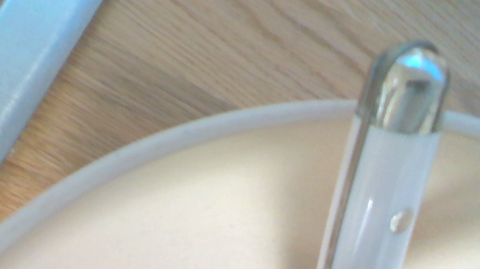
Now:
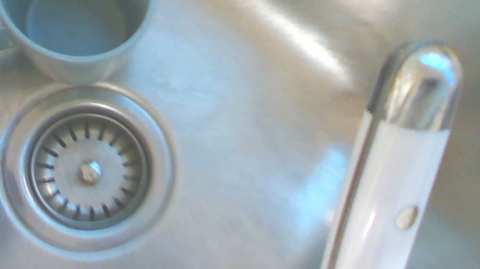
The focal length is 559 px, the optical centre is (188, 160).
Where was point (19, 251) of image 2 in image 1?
out of view
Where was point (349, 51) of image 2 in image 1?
out of view
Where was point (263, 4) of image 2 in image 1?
out of view
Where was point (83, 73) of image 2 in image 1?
out of view
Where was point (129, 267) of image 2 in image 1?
out of view
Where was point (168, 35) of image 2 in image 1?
out of view
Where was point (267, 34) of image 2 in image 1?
out of view
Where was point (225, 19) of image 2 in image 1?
out of view
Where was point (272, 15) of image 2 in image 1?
out of view
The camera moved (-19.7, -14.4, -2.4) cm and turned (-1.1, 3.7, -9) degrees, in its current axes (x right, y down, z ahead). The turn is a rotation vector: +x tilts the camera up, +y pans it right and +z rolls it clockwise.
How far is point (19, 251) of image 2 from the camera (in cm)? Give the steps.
Same point in image 1: out of view, so can't triangulate
Depth ≈ 37.0 cm
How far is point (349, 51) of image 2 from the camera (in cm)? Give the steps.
Same point in image 1: out of view, so can't triangulate
Depth ≈ 40.4 cm
